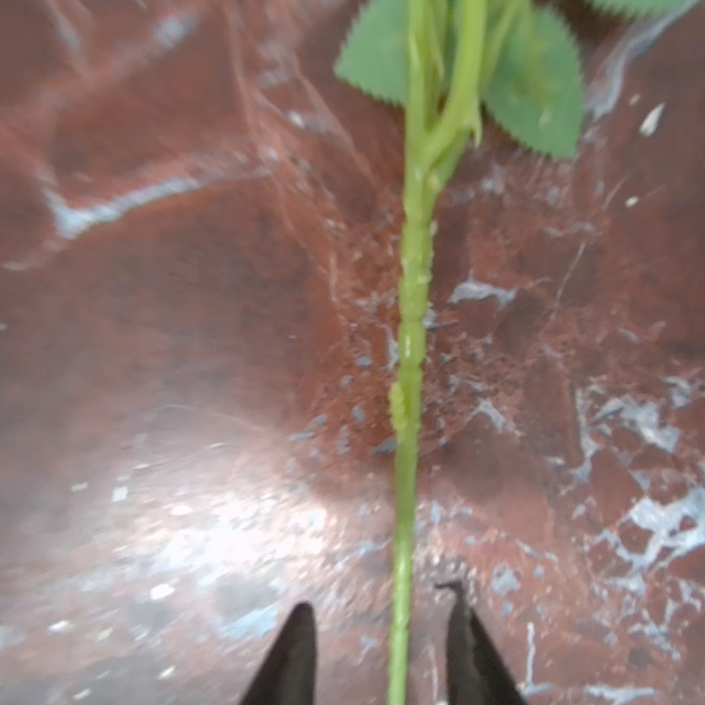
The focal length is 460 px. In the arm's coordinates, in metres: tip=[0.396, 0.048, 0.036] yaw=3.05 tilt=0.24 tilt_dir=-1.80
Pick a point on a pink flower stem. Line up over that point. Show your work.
Pink flower stem: pixel (409, 347)
Spot straight below the gripper: (378, 542)
Offset right in the image ≈ 0.006 m
Offset up in the image ≈ 0.050 m
Image right, in the arm's axes = (cos(yaw), sin(yaw)) = (cos(3.05), sin(3.05)) = (-0.996, 0.091)
Image up, in the arm's axes = (-sin(yaw), cos(yaw)) = (-0.091, -0.996)
Move = offset right * image right + offset up * image up = 0.006 * (-0.996, 0.091) + 0.050 * (-0.091, -0.996) = (-0.011, -0.049) m
New position = tip + move = (0.396, 0.048) + (-0.011, -0.049) = (0.385, -0.001) m
Length of the move = sqrt((-0.011)^2 + (-0.049)^2) = 0.050 m
Lined up already (within 0.02 m)? 0.050 >= 0.02, so no
